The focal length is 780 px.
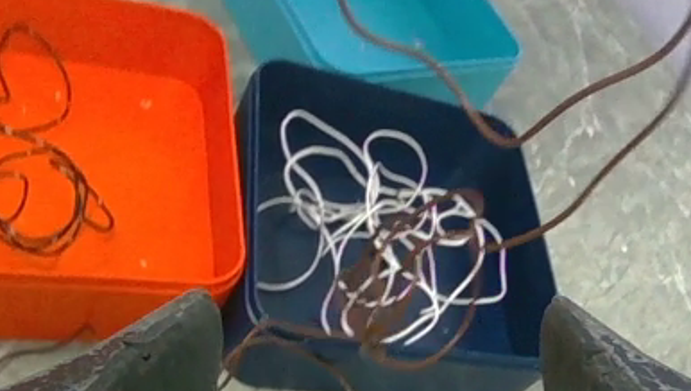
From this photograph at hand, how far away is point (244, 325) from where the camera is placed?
0.370 metres

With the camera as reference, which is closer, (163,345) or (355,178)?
(163,345)

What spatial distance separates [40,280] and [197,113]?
183mm

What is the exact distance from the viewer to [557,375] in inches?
5.05

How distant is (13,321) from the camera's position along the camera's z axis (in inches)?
14.00

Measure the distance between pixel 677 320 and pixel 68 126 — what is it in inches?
17.21

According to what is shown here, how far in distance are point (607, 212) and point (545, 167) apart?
62 millimetres

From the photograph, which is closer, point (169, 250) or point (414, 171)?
point (169, 250)

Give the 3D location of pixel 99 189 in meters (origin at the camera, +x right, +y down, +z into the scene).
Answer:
(-0.133, -0.003, 0.433)

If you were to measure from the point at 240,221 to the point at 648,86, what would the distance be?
52.0cm

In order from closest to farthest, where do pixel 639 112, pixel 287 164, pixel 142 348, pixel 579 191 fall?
pixel 142 348, pixel 287 164, pixel 579 191, pixel 639 112

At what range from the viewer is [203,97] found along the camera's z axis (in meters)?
0.493

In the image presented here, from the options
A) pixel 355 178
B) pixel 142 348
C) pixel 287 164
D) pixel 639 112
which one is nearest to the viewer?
pixel 142 348

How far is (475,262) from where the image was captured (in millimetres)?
495

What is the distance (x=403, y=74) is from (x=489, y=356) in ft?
0.667

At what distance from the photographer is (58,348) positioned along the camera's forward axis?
14.54 inches

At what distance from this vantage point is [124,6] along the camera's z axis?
44.8 cm

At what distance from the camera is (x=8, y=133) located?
0.430 meters

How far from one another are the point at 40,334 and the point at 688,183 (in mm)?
547

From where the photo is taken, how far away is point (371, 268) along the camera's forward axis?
0.461 meters

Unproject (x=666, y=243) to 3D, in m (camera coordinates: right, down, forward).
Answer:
(0.261, 0.039, 0.606)

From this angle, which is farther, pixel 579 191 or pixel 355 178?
pixel 579 191

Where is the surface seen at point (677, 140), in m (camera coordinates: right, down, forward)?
(0.314, -0.051, 0.706)
